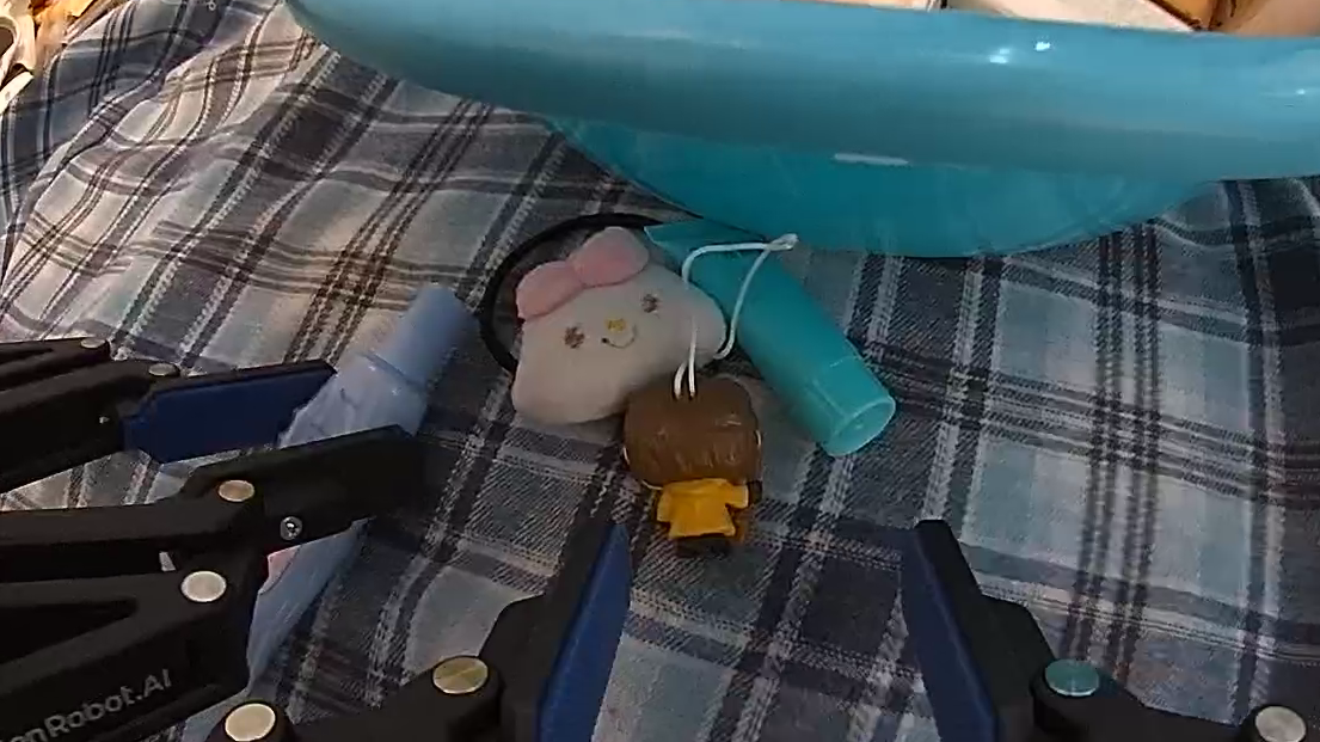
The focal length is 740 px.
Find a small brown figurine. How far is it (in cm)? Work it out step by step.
Location: (691, 447)
Endpoints: (627, 464), (759, 464)
Size in pixels = 759 - 627 = 132 px
Actual size ≈ 2.5 cm
Distance from the camera = focal length * actual size / size in pixels = 740 * 2.5 / 132 = 14.0 cm
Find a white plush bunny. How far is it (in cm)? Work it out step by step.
Location: (605, 318)
Endpoints: (514, 377), (680, 279)
Size in pixels = sqrt((680 - 514)^2 + (377 - 279)^2) = 193 px
Actual size ≈ 4.0 cm
Distance from the camera = focal length * actual size / size in pixels = 740 * 4.0 / 193 = 15.3 cm
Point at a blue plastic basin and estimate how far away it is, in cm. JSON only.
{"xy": [877, 129], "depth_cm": 7.3}
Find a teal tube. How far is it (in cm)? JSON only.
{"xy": [804, 355], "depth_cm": 14.8}
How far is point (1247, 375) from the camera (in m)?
0.154
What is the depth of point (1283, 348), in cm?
15.2
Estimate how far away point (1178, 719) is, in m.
0.069
